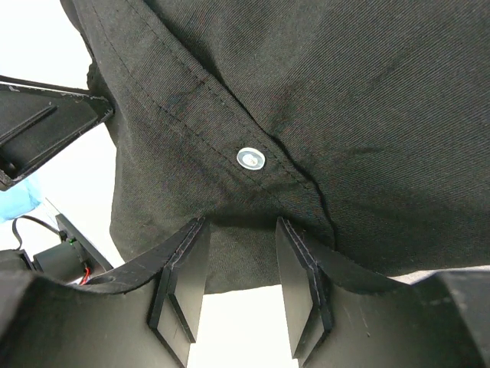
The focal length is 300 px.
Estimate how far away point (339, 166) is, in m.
0.110
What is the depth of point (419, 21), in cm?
8.0
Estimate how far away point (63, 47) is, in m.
0.280
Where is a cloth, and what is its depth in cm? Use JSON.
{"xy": [361, 97], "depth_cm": 9.6}
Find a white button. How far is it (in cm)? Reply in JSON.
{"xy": [250, 159], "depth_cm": 12.7}
